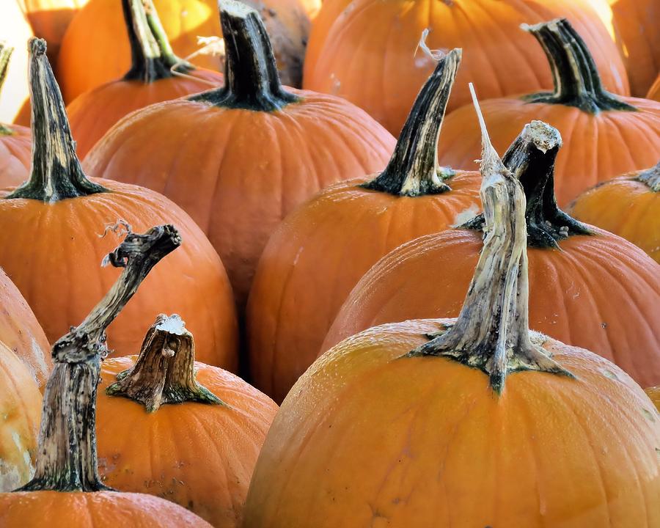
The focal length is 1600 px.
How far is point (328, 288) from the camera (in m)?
1.60
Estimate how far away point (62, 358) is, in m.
0.99
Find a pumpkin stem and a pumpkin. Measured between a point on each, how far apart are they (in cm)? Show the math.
Pumpkin stem: at (496, 284), depth: about 104.3 cm
Pumpkin: at (352, 232), depth: about 158.2 cm
Difference in the image plane: about 9.7 cm
Depth difference = 158.2 - 104.3 = 53.9 cm
Total distance = sqrt(difference in the image plane^2 + depth difference^2) = sqrt(9.7^2 + 53.9^2) = 54.8 cm
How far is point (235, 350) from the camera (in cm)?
168.2
